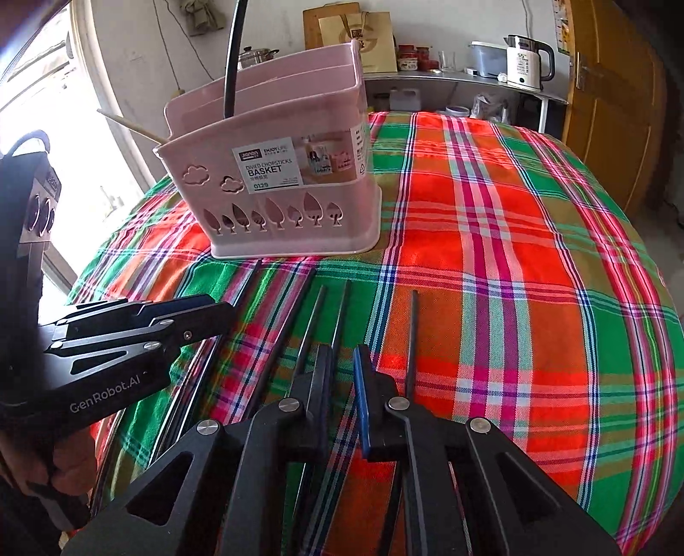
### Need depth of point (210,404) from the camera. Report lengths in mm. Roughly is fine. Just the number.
128

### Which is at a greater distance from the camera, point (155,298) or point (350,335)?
point (155,298)

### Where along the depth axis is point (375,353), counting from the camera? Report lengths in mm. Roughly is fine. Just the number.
134

